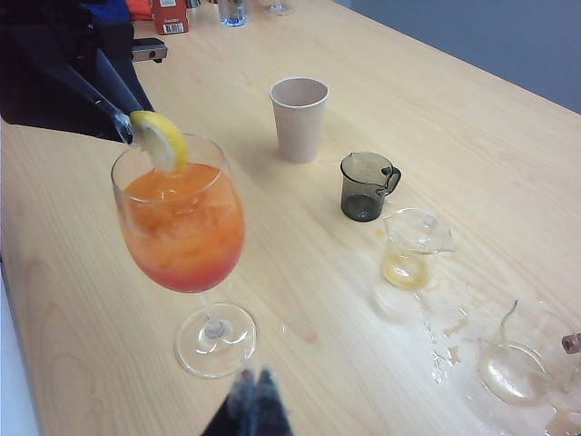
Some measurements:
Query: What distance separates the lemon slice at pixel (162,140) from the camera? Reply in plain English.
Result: The camera is separated from the lemon slice at pixel (162,140) by 0.25 m.
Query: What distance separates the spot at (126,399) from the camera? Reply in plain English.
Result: The camera is separated from the spot at (126,399) by 0.34 m.
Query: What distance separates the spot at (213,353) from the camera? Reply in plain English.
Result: The camera is separated from the spot at (213,353) by 0.37 m.
